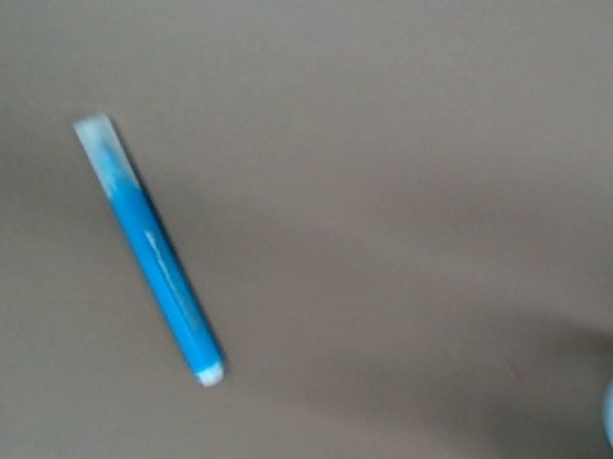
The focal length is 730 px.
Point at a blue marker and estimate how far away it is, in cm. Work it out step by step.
Location: (155, 251)
Edges: (90, 117), (216, 382)
Apparent size = √((216 − 90)² + (382 − 117)²) = 293 px
Physical size ≈ 13.7 cm
Distance = focal length × physical size / apparent size = 730 × 13.7 / 293 = 34.1 cm
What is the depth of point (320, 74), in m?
0.315
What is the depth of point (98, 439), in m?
0.387
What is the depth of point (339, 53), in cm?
31.2
